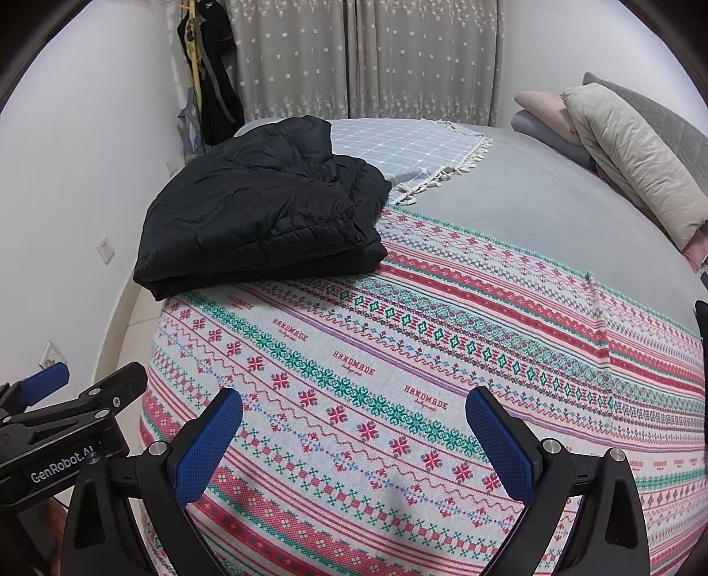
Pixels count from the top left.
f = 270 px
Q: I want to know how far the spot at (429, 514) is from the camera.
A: Estimated at 15.0 centimeters.
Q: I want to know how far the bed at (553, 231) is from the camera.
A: Estimated at 38.2 centimeters.
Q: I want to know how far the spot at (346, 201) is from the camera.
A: Estimated at 26.2 centimeters.
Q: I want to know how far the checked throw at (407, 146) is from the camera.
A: Estimated at 64.0 centimeters.
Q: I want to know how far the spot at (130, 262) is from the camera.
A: Estimated at 87.7 centimeters.
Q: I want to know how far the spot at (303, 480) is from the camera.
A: Estimated at 16.9 centimeters.
